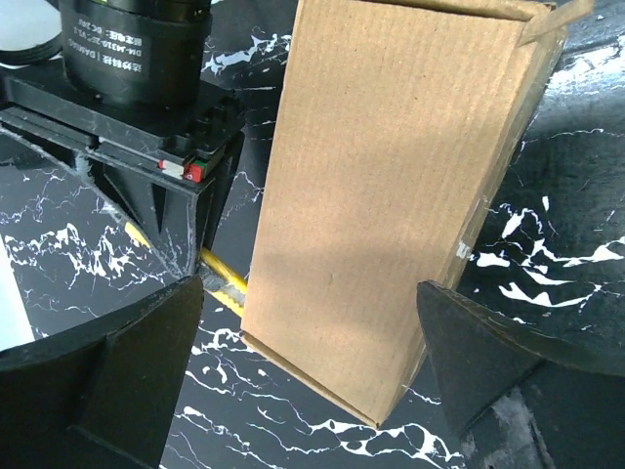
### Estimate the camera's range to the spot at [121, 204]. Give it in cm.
Close to 20.2 cm.

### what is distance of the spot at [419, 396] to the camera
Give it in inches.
Close to 8.9 in.

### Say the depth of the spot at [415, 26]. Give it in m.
Maybe 0.131 m.

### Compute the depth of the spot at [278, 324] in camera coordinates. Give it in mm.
203 mm from the camera.

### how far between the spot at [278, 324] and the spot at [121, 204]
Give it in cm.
Around 10.6 cm.

